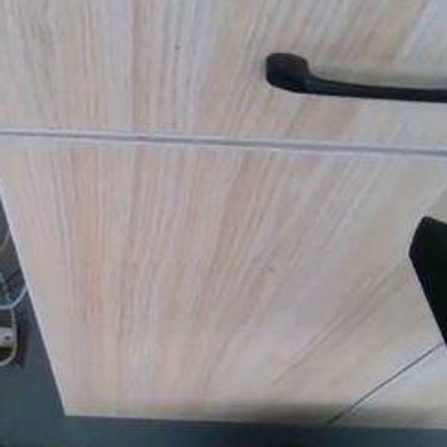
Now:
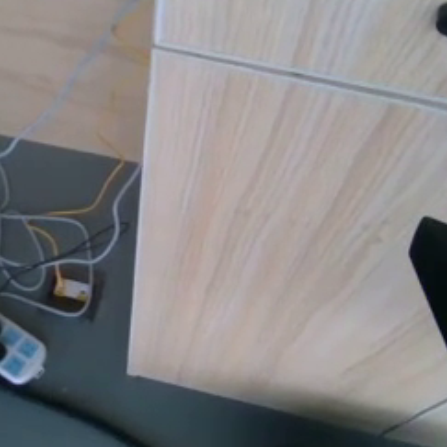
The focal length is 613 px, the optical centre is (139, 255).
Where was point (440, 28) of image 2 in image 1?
[271, 81]
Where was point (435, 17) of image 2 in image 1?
[264, 69]
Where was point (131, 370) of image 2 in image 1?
[69, 411]
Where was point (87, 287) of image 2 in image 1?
[11, 332]
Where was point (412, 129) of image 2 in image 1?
[274, 170]
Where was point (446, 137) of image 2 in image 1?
[309, 172]
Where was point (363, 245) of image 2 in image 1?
[258, 275]
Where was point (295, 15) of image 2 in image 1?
[121, 85]
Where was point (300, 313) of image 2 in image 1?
[217, 341]
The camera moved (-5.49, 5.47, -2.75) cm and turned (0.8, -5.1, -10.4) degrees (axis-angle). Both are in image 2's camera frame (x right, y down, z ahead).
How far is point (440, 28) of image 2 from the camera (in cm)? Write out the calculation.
In image 1: (271, 81)
Lens distortion: small
Corrected for the turn = (271, 81) rotated by (-0.8, 5.1, 10.4) degrees = (358, 118)
Shift in y = 118 - 28 = 90 px
Pixels from centre = 118 - 255 = -137 px
Depth = (focal length * move down - pixels from centre * move ahead) / shift = (613 * 5.47 - (-137) * (-2.75)) / 90 = (3353.11 - 376.75) / 90 = 2976.36 / 90 = 33.1 cm
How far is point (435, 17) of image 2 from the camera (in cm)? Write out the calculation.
In image 1: (264, 69)
Lens distortion: small
Corrected for the turn = (264, 69) rotated by (-0.8, 5.1, 10.4) degrees = (353, 105)
Shift in y = 105 - 17 = 88 px
Pixels from centre = 105 - 255 = -150 px
Depth = (focal length * move down - pixels from centre * move ahead) / shift = (613 * 5.47 - (-150) * (-2.75)) / 88 = (3353.11 - 412.5) / 88 = 2940.61 / 88 = 33.4 cm
